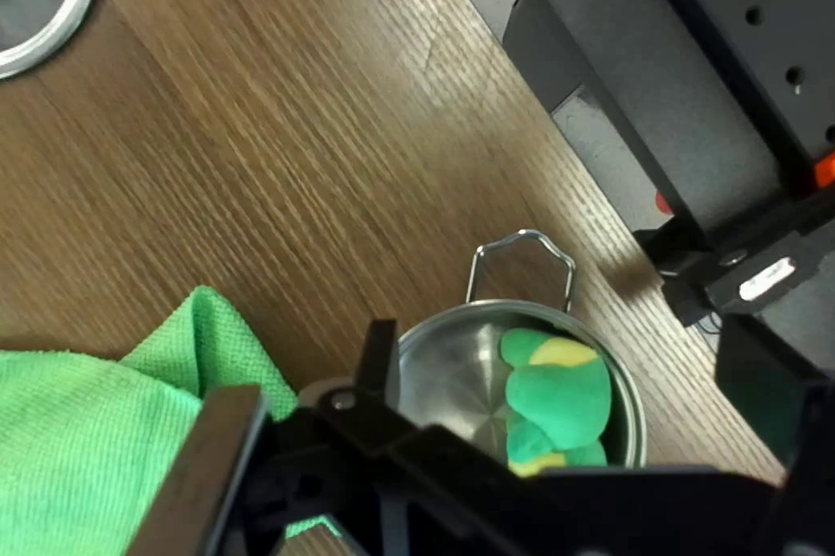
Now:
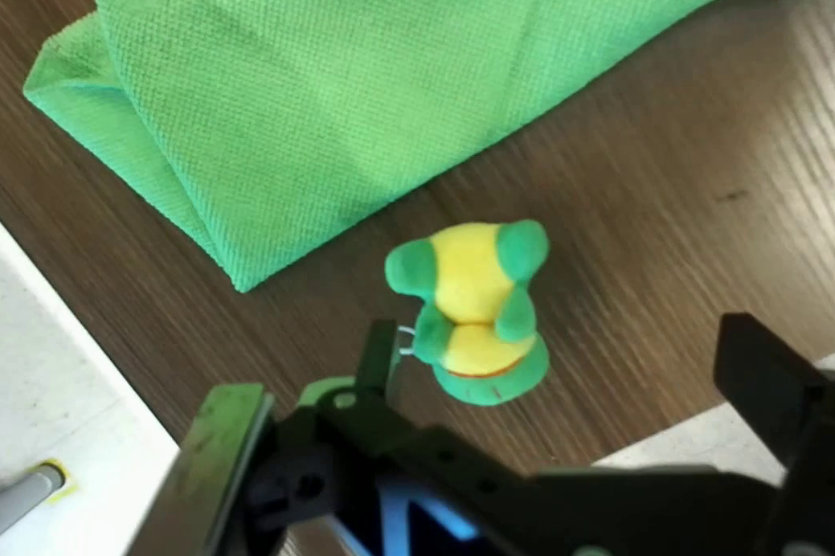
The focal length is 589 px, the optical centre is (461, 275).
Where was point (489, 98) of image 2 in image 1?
out of view
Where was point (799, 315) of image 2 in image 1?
out of view
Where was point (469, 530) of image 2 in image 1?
on the gripper
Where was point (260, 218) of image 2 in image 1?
out of view
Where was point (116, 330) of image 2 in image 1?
out of view
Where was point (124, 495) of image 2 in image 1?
out of view
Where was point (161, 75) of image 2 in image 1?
out of view
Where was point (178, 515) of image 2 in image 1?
on the gripper
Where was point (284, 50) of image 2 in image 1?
out of view
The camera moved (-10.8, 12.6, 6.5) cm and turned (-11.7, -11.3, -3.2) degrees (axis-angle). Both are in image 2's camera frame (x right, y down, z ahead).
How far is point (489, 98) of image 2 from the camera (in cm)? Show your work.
Same point in image 1: out of view, so can't triangulate
Depth by eye ~ 19.6 cm
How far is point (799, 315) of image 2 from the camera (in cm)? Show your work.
Same point in image 1: out of view, so can't triangulate
Depth by eye ~ 20.8 cm
